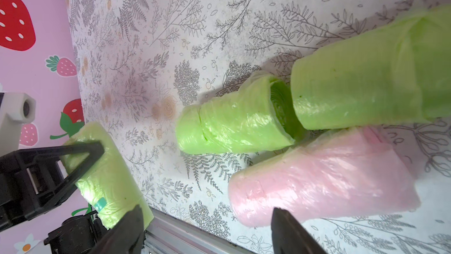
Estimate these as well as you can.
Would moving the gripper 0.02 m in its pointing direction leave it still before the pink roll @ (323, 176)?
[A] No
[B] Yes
B
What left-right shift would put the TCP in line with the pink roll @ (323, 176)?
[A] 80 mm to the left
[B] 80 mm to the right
B
